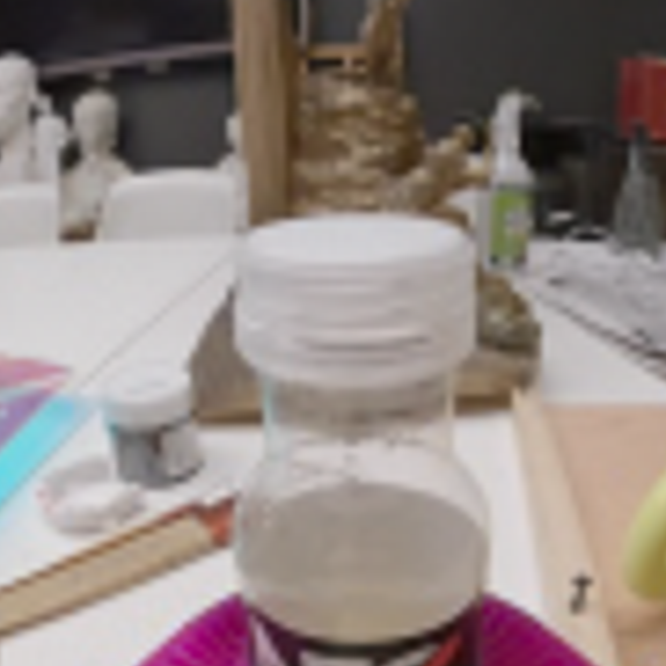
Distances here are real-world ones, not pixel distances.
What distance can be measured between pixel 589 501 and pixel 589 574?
0.110 m

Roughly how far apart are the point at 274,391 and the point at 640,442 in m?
0.371

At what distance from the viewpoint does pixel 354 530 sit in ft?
0.302

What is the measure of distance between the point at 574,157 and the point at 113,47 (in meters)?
1.812

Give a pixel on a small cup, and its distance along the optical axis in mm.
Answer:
(157, 435), 359 mm

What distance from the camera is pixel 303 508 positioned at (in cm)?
9.4

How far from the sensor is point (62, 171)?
231.5 centimetres

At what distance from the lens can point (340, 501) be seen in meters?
0.093

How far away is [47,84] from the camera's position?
2375 mm

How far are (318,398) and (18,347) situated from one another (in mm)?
619

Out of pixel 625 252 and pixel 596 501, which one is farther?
pixel 625 252

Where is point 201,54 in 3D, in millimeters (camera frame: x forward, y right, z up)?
(2225, -508, 1050)

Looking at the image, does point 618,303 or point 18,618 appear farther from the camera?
point 618,303

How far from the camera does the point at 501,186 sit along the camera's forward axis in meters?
0.736

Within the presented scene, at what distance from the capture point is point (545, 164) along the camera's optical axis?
84.12 inches

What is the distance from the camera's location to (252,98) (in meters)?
0.501

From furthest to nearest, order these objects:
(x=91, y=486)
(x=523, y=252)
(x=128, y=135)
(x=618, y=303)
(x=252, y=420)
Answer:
(x=128, y=135) → (x=523, y=252) → (x=618, y=303) → (x=252, y=420) → (x=91, y=486)

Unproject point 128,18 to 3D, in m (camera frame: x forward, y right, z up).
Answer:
(2.204, -0.818, 1.234)

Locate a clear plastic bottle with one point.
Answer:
(362, 523)
